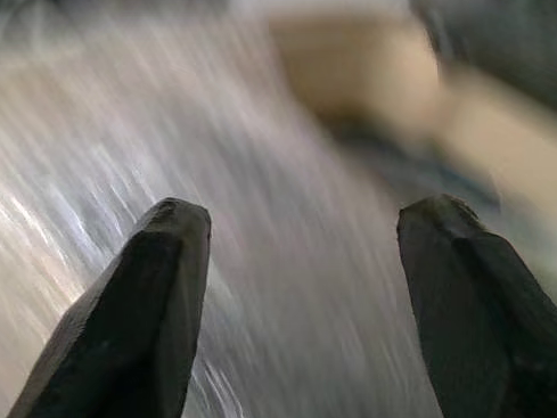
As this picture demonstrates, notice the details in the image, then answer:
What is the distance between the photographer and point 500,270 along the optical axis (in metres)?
0.071

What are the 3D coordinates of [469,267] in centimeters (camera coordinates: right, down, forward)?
(2.9, 0.9, 7.1)

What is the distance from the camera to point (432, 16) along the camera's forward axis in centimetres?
35.5

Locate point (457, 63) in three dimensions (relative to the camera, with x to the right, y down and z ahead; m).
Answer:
(0.137, -0.112, 0.353)

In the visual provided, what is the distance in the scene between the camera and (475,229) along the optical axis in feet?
0.275

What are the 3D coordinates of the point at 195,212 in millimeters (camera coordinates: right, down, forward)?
(-16, 1, 91)

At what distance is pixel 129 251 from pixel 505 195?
343mm

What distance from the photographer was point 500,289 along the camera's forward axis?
0.067 meters

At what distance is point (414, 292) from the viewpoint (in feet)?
0.312

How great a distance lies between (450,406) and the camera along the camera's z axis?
77mm

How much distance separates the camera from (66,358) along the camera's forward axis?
0.199ft

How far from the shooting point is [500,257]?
0.074 metres

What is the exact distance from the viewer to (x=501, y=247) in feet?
0.253
